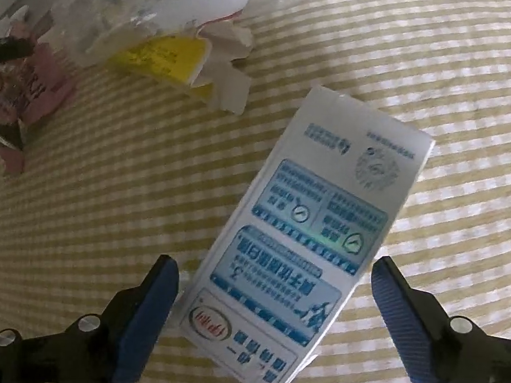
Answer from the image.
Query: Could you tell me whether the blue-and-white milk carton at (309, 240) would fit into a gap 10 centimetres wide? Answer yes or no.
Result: yes
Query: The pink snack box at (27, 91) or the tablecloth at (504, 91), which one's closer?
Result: tablecloth
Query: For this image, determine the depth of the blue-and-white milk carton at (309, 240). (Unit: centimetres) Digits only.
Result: 10.1
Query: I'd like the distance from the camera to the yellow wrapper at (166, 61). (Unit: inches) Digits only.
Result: 6.1
